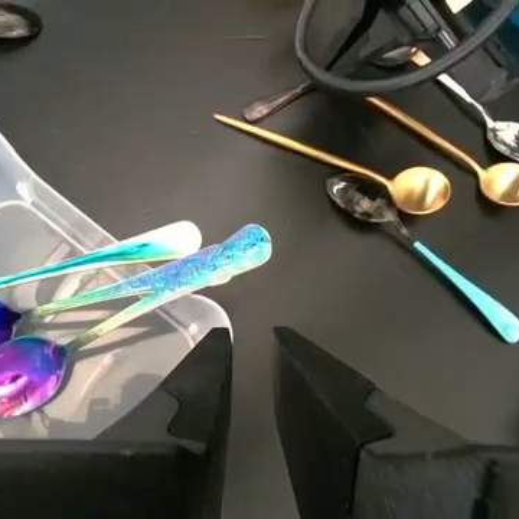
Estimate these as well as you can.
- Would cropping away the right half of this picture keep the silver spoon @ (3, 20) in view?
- yes
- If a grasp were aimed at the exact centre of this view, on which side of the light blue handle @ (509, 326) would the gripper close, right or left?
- left
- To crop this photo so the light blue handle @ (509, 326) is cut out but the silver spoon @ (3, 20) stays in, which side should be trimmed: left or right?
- right
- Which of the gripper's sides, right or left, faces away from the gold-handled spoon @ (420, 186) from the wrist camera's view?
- left
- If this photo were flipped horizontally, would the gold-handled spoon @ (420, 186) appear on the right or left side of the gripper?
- left
